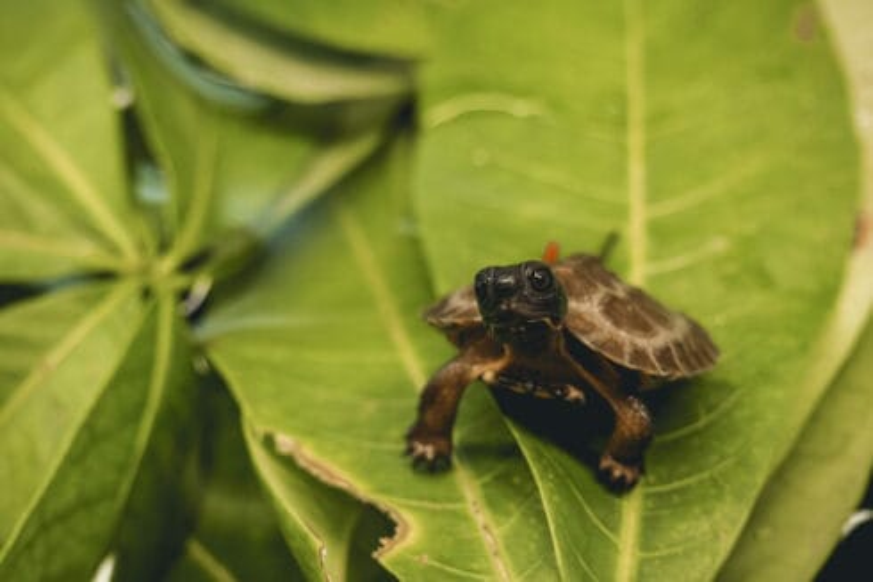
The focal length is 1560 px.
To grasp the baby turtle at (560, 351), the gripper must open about 35 millimetres.
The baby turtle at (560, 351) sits 184 millimetres from the camera.
